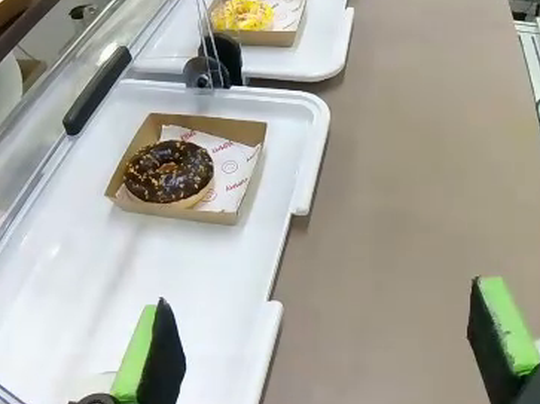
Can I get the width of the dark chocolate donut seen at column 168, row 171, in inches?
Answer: About 3.5 in across.
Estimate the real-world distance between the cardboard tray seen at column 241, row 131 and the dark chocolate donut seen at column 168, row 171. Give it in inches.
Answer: Around 3.8 in.
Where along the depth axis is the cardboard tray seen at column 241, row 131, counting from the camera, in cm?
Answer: The cardboard tray seen at column 241, row 131 sits about 58.9 cm away.
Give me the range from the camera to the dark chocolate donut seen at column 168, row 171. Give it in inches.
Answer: It's roughly 21.2 in from the lens.
